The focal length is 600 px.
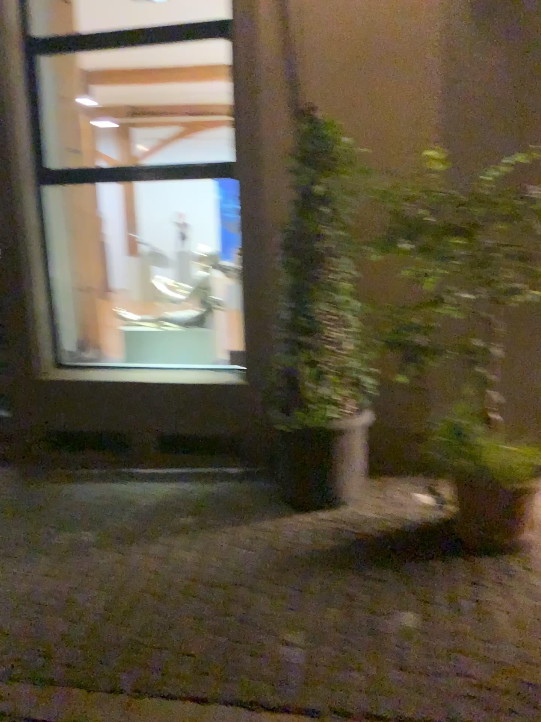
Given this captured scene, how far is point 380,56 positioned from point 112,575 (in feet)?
10.3

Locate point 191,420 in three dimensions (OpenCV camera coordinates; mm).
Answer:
(-539, 465, 4164)

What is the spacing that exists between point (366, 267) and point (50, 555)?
2.34m

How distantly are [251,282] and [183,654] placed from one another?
6.94ft

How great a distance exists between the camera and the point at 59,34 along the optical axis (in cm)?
404

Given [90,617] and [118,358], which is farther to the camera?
[118,358]

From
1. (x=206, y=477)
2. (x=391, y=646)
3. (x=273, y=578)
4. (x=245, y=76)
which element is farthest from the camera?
(x=206, y=477)

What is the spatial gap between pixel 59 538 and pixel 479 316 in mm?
2634

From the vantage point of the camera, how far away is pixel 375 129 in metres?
3.56

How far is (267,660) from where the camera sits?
2.26m

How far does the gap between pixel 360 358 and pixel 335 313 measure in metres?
0.28

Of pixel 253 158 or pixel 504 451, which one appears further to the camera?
pixel 253 158

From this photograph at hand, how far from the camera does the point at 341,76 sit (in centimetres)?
351

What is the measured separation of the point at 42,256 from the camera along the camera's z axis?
4156 mm

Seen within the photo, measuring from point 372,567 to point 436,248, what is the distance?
4.87 ft

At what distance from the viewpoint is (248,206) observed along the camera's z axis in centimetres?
364

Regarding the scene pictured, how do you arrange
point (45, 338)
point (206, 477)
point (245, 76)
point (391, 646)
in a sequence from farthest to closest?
point (45, 338)
point (206, 477)
point (245, 76)
point (391, 646)

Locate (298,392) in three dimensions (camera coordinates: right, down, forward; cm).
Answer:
(17, 22, 343)

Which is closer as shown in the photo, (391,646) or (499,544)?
(391,646)

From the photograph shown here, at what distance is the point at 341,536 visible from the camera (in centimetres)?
306

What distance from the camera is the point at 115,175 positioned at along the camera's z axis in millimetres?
3943

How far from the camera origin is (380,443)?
3.70m

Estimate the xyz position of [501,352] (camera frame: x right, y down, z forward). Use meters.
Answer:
(1.37, 0.00, 3.54)
